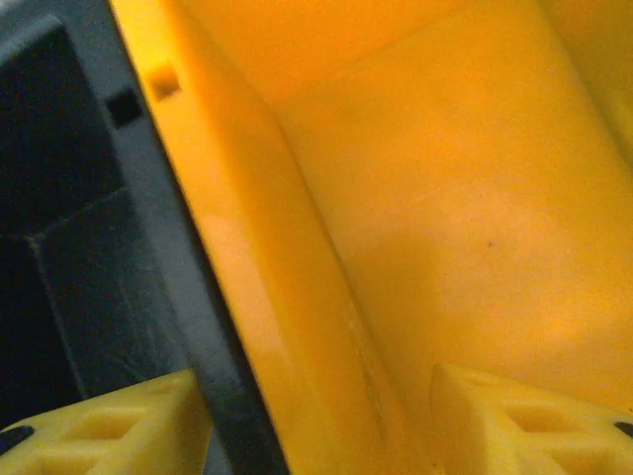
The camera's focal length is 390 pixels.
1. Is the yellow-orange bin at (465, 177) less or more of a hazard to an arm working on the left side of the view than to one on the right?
less
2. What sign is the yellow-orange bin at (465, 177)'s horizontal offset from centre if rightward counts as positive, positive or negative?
positive
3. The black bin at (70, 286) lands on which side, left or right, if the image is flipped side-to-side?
right
